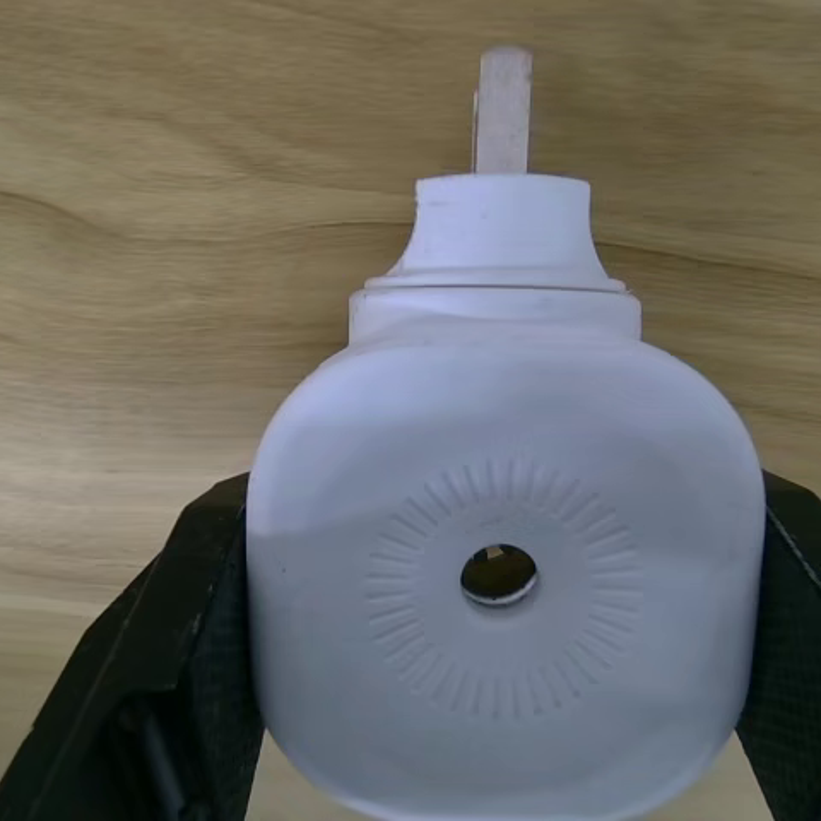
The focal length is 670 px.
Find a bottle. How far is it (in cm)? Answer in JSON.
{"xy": [505, 508], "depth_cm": 7.1}
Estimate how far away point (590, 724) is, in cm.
7.3
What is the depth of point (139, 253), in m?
0.10
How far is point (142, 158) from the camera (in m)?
0.10
